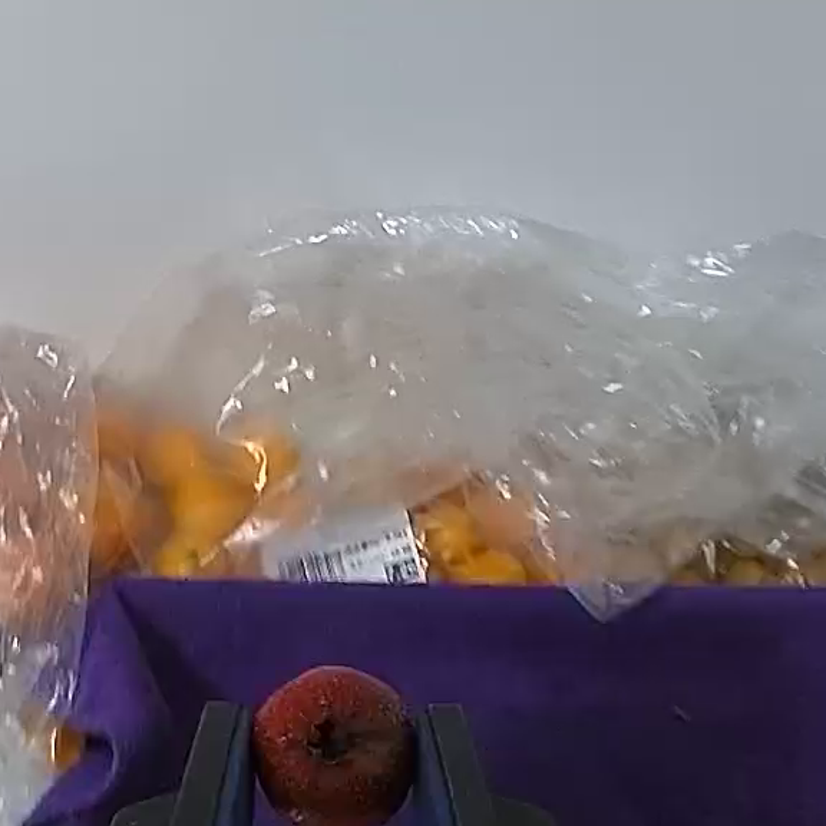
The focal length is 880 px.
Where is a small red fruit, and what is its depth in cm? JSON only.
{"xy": [331, 730], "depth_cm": 11.2}
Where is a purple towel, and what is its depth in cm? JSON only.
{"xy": [699, 743], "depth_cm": 30.8}
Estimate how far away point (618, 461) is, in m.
0.333
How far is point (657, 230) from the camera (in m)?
0.358
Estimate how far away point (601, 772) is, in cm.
29.7
